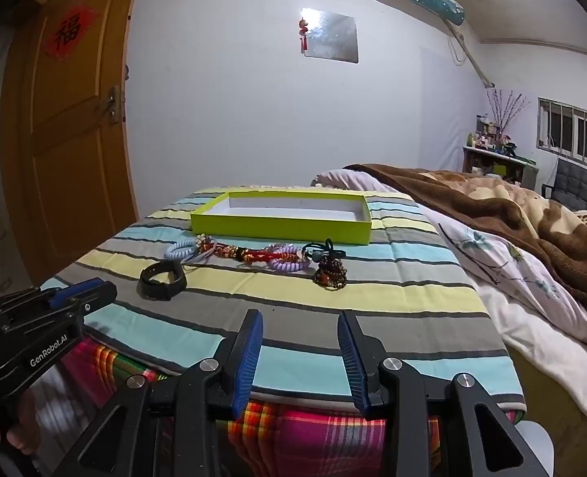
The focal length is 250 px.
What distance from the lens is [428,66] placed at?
152.6 centimetres

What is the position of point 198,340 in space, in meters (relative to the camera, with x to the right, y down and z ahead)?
(-0.079, 0.083, 0.184)

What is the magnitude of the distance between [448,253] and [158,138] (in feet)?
4.95

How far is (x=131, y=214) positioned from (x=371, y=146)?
62.61 inches

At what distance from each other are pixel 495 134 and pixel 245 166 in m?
2.50

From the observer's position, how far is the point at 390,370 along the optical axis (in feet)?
0.23

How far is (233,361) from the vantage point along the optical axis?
0.08 metres

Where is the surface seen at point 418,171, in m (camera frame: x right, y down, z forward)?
(0.534, -0.297, 0.960)

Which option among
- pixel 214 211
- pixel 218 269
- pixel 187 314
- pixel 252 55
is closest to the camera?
pixel 187 314

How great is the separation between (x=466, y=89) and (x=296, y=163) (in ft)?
6.51

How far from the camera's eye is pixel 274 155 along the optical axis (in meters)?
1.51

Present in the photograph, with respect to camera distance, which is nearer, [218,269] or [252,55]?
[218,269]

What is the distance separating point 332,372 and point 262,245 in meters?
0.23

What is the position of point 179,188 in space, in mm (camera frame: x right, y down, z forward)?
(-692, -310, 1399)

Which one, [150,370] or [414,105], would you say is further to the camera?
[414,105]

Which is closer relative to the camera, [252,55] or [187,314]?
[187,314]

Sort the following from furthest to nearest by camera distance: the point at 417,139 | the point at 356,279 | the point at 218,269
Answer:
the point at 417,139 → the point at 218,269 → the point at 356,279

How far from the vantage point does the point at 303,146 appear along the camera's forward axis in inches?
60.34

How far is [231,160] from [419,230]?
1.29m

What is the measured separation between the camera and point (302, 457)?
11.0 cm

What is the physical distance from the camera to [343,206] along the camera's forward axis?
0.48 m

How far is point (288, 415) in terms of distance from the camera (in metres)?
0.13

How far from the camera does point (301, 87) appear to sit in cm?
137.0
